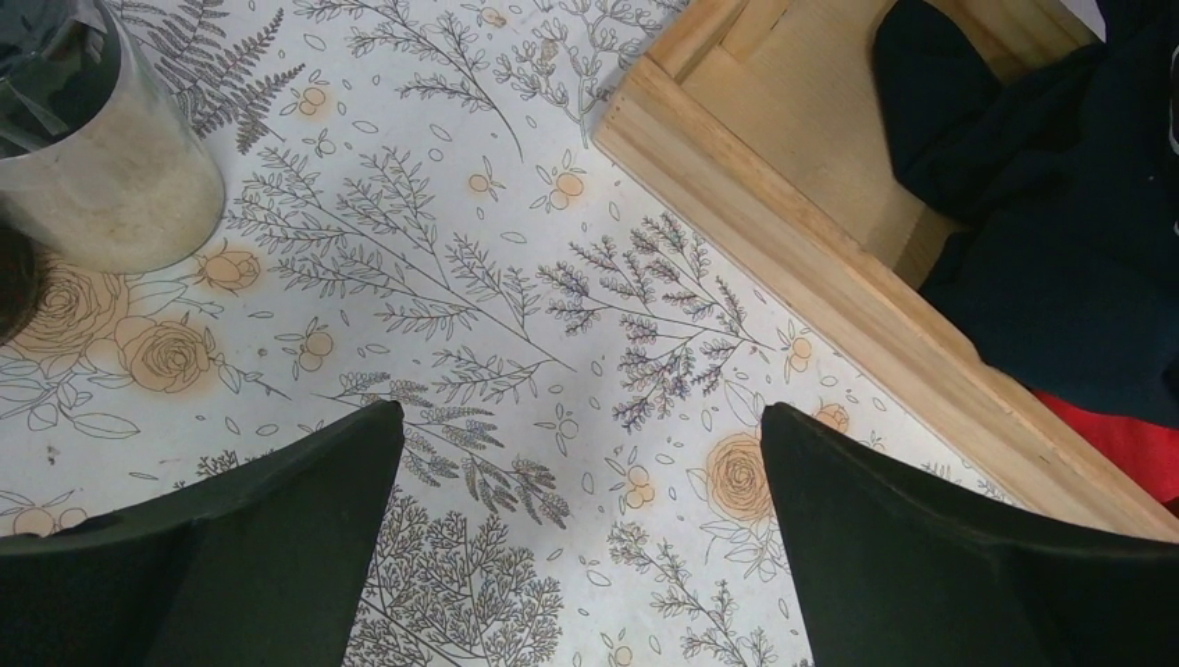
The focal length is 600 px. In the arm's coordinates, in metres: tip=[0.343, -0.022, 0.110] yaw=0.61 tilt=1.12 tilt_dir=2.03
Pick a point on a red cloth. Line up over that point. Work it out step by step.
Red cloth: pixel (1136, 443)
Where the gripper would land: (511, 440)
Offset right in the image ≈ 0.318 m
Offset up in the image ≈ 0.002 m
Image right, in the arm's axes = (cos(yaw), sin(yaw)) = (cos(0.61), sin(0.61)) = (0.820, 0.573)
Image up, in the arm's axes = (-sin(yaw), cos(yaw)) = (-0.573, 0.820)
Move = offset right · image right + offset up · image up = 0.318 · (0.820, 0.573) + 0.002 · (-0.573, 0.820) = (0.260, 0.184) m
New position = tip + move = (0.343, -0.022) + (0.260, 0.184) = (0.603, 0.162) m
Distance to move = √(0.260² + 0.184²) = 0.319 m
Lined up before the move (within 0.02 m)? 0.319 ≥ 0.02, so no
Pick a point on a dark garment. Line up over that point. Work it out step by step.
Dark garment: pixel (1037, 156)
Where the gripper would land: (511, 440)
Offset right in the image ≈ 0.226 m
Offset up in the image ≈ 0.129 m
Image right, in the arm's axes = (cos(yaw), sin(yaw)) = (cos(0.61), sin(0.61)) = (0.820, 0.573)
Image up, in the arm's axes = (-sin(yaw), cos(yaw)) = (-0.573, 0.820)
Move = offset right · image right + offset up · image up = 0.226 · (0.820, 0.573) + 0.129 · (-0.573, 0.820) = (0.111, 0.235) m
New position = tip + move = (0.343, -0.022) + (0.111, 0.235) = (0.454, 0.213) m
Distance to move = √(0.111² + 0.235²) = 0.260 m
Lined up before the move (within 0.02 m)? 0.260 ≥ 0.02, so no
